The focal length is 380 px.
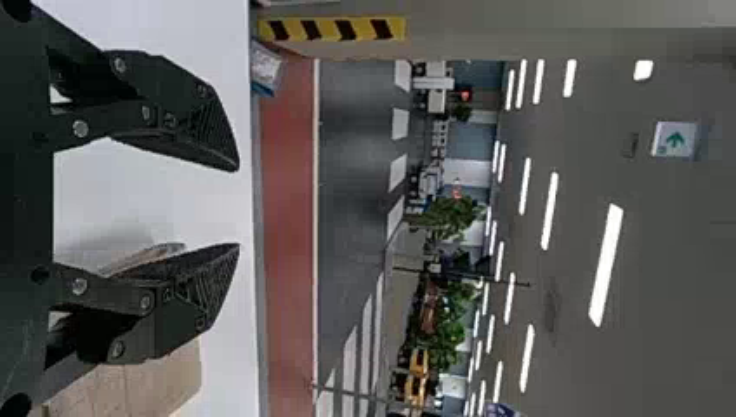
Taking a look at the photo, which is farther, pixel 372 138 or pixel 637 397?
pixel 372 138

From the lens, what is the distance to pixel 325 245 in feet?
11.922

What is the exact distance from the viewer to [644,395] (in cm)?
285.6

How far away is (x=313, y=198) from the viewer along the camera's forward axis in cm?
321.6

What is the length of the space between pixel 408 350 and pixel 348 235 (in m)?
6.739

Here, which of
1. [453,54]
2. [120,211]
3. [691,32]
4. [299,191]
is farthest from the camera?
[299,191]

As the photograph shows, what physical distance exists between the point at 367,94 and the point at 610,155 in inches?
110.79

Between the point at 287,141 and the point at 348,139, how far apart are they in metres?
1.472

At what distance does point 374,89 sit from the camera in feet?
16.497

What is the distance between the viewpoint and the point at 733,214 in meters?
2.150

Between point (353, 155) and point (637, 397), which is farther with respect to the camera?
point (353, 155)

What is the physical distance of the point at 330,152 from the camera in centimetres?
353.7

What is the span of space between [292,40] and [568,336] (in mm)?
4647

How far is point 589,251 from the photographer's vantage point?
4.252 m

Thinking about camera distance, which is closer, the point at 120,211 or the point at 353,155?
the point at 120,211

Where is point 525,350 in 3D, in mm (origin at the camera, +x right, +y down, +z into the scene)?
(2800, 2557, 6673)

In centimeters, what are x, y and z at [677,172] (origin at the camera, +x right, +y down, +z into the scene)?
(225.2, -24.7, 270.6)

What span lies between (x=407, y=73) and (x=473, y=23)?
617.3 centimetres

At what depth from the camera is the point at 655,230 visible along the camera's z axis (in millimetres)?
2923

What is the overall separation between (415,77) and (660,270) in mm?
6903

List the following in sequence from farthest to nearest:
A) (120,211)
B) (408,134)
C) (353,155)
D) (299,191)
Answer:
(408,134), (353,155), (299,191), (120,211)

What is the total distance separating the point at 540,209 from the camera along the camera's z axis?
6.657m

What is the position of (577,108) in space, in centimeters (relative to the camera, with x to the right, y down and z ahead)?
(291.3, -137.1, 520.6)
